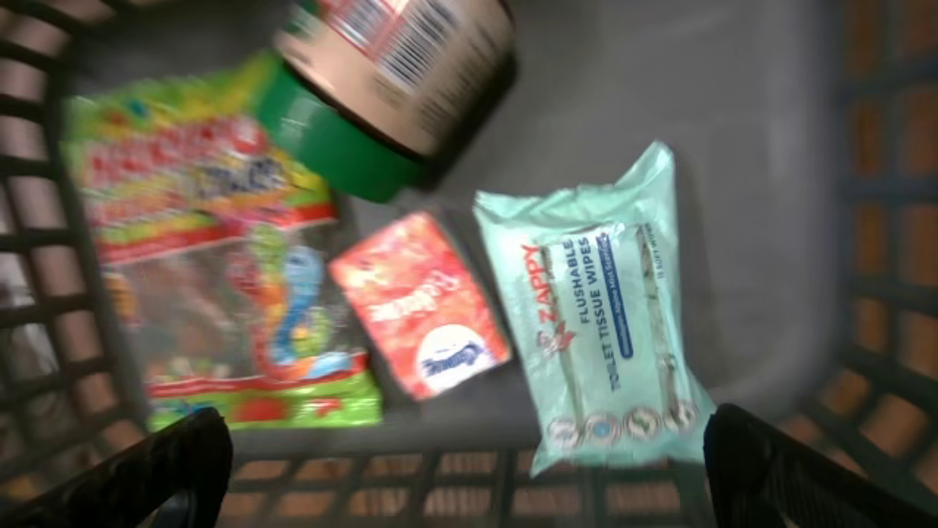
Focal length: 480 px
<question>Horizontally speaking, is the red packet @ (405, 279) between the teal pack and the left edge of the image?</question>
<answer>yes</answer>
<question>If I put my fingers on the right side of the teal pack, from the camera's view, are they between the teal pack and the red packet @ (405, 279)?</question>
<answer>no</answer>
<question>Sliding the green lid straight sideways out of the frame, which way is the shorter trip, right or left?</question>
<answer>left</answer>
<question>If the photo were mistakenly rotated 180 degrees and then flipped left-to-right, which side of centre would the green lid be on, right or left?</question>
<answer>left</answer>
